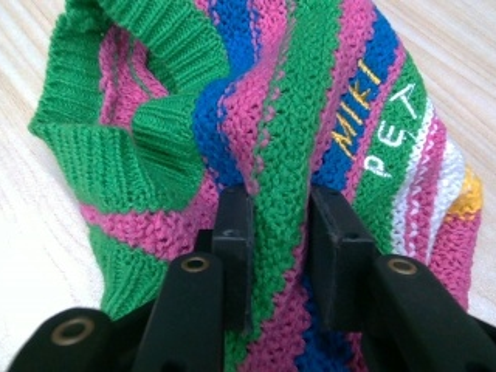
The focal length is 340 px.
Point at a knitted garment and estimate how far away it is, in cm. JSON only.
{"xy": [268, 118], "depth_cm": 8.9}
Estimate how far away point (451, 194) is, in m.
0.097
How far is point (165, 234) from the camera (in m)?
0.092
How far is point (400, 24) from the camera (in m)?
0.151
